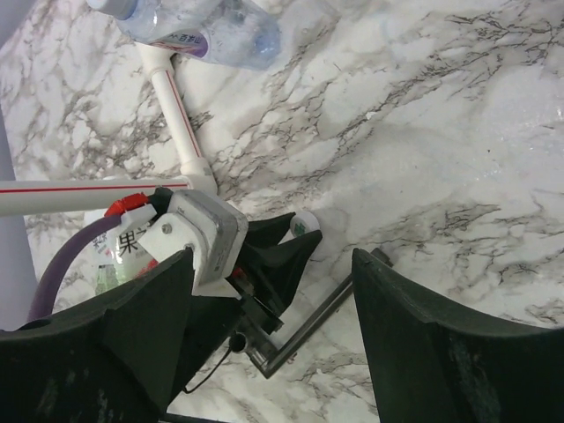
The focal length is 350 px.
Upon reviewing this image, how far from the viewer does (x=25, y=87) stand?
648mm

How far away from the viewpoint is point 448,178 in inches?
11.08

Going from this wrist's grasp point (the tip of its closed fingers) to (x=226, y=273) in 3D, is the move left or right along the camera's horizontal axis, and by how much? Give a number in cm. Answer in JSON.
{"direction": "left", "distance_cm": 2.8}

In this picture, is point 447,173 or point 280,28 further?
point 280,28

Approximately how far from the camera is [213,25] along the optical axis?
0.272 metres

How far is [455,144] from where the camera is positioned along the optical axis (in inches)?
10.89

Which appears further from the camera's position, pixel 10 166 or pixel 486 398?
pixel 10 166

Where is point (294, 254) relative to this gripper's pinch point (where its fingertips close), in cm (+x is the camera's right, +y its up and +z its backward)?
(1.4, -1.4, -13.6)

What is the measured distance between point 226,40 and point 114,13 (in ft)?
0.314

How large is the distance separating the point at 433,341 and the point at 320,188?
0.921ft

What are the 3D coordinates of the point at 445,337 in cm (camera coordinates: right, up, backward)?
(2.9, -2.2, -6.2)

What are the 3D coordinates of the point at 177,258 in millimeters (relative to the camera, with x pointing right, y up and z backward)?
(-42, -17, -134)

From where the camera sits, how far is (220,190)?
1.349 feet

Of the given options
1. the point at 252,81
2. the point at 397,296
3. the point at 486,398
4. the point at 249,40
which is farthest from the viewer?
the point at 252,81

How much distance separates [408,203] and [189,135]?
0.257 metres

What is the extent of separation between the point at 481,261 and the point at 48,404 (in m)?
0.292

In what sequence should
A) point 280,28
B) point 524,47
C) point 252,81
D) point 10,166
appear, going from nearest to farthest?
point 524,47, point 280,28, point 252,81, point 10,166

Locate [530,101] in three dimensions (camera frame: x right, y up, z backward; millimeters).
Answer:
(179, 82, -248)

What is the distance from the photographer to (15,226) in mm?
715

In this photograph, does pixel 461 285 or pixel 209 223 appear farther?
pixel 461 285

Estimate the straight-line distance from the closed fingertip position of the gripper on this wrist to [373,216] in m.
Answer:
0.191

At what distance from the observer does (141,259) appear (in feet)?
1.431

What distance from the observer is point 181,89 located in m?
0.430

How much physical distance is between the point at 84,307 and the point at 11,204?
197 mm

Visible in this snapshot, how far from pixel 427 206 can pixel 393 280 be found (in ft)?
0.682

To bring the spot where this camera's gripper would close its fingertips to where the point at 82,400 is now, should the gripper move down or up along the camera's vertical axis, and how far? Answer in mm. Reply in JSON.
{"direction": "down", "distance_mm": 18}

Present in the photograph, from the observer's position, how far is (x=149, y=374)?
0.101 metres
